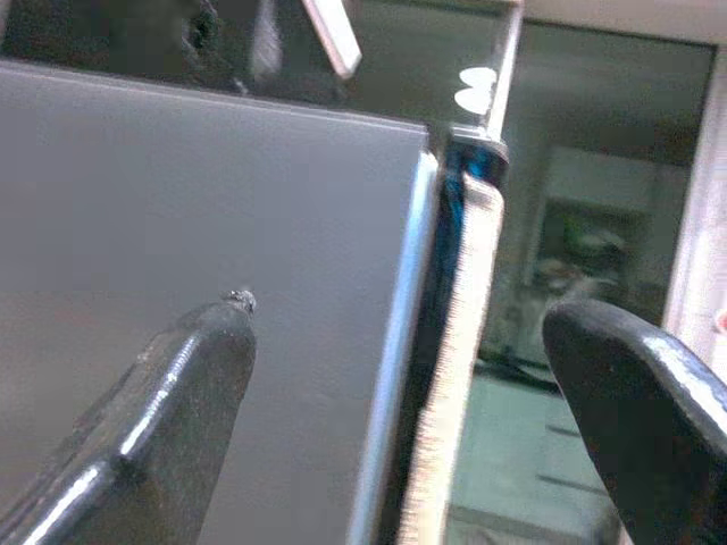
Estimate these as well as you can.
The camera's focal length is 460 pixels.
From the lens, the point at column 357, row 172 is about 8 in away.
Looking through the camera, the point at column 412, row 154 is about 8 in away.
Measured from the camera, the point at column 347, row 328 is 8 in away.
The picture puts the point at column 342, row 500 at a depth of 8 in.
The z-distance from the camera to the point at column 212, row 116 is 8 in.
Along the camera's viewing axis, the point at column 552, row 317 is 4 in out.
